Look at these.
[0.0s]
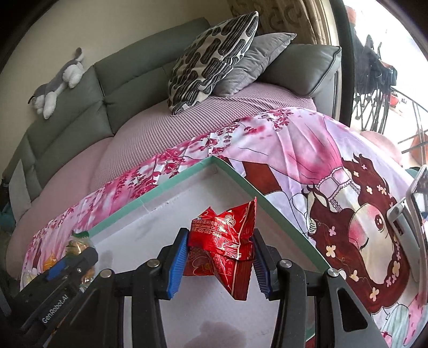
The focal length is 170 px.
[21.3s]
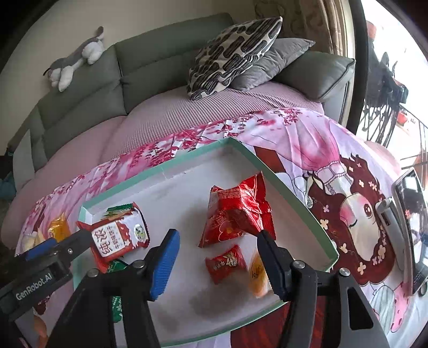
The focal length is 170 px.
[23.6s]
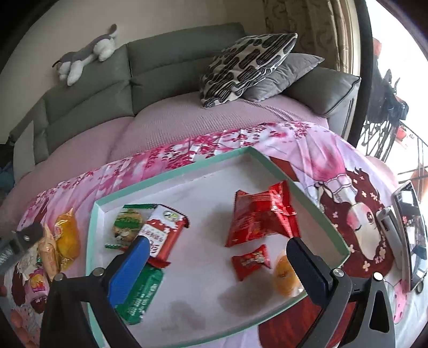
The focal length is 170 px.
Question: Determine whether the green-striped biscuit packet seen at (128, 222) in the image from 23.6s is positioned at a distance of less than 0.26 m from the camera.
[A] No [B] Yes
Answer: B

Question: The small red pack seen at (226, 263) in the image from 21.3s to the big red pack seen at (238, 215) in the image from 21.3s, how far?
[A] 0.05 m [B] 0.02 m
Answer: A

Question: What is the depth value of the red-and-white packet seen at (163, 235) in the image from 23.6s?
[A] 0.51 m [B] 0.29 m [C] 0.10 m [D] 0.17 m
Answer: D

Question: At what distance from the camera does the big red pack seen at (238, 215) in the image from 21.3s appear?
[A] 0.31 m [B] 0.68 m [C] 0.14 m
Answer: C

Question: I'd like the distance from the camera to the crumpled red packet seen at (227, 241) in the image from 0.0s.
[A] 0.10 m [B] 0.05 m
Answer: A

